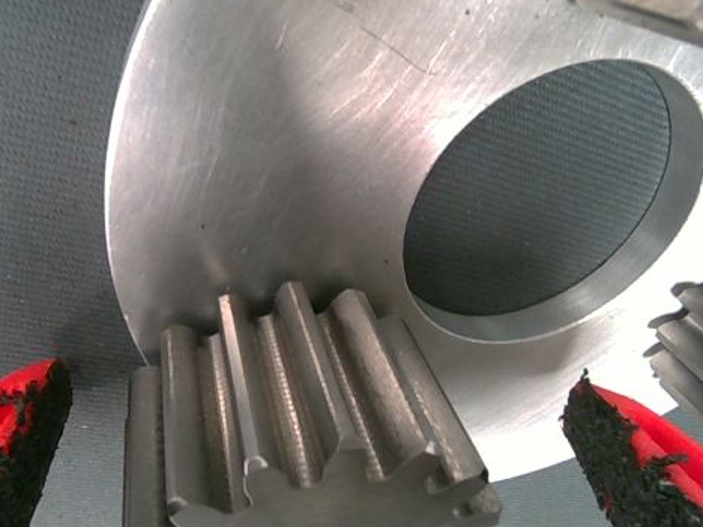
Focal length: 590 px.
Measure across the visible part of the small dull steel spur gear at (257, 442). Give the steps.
Real span ≈ 4.6 cm
Endpoints: (126, 442), (470, 442)
Span in the image = 470 - 126 = 344 px
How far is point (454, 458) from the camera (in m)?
0.07
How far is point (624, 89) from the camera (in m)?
0.09
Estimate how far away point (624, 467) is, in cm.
8.3
